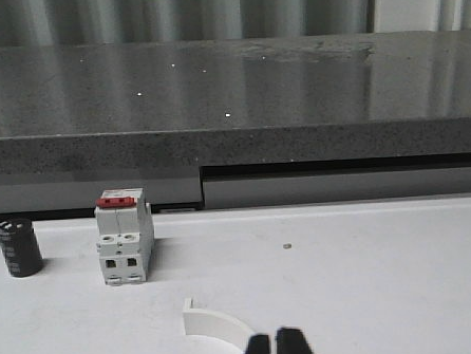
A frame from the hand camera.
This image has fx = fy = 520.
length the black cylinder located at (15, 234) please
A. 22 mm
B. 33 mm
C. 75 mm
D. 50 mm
D
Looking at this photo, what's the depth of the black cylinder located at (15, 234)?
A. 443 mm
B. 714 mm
A
